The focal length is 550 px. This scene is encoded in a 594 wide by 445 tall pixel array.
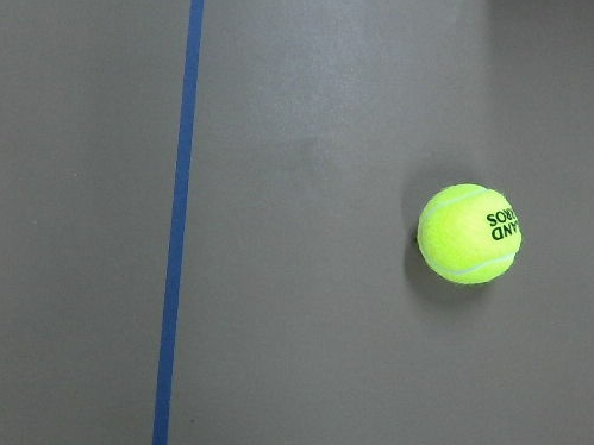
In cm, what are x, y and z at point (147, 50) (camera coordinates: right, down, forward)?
(-11.4, -13.1, 42.1)

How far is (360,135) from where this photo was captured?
0.421 metres

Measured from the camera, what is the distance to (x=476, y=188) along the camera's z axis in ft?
1.202

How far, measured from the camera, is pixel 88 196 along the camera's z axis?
39.9 centimetres

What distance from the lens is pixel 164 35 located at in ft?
1.393

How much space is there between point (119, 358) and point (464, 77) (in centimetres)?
33.5

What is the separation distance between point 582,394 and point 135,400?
320 millimetres

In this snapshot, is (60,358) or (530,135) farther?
(530,135)

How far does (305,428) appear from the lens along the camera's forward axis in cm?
38.0

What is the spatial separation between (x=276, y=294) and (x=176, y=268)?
0.243 feet

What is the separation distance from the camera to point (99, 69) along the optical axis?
16.39 inches

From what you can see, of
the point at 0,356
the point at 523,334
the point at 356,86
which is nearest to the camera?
the point at 0,356

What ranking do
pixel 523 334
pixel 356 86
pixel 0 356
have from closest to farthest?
pixel 0 356
pixel 523 334
pixel 356 86

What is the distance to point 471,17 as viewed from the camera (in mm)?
445

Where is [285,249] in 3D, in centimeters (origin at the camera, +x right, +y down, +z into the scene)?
(-0.9, 2.0, 40.2)

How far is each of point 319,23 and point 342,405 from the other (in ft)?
0.954

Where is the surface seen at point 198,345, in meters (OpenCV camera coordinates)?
(-0.069, 0.086, 0.385)

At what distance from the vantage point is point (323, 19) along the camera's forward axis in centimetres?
43.6

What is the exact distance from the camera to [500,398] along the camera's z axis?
1.289ft

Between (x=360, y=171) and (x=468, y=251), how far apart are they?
10.7cm

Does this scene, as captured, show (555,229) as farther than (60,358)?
Yes

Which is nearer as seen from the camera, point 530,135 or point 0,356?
point 0,356

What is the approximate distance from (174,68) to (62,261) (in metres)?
0.165
